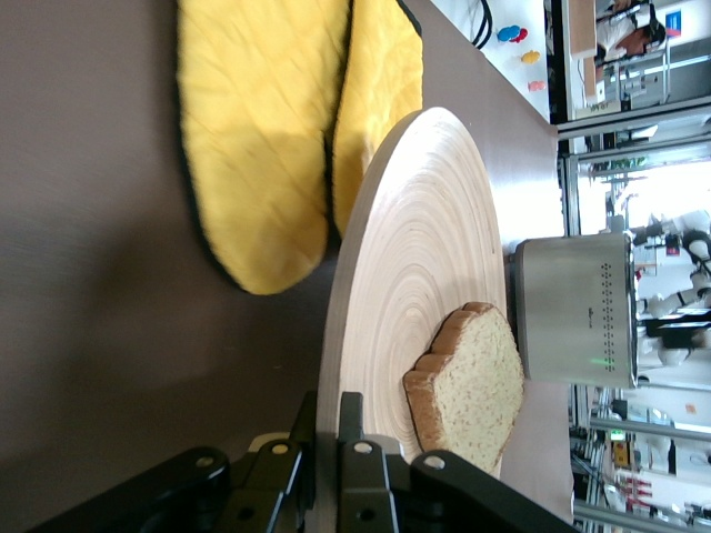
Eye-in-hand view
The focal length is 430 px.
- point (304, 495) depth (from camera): 12.4 cm
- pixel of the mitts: (266, 144)
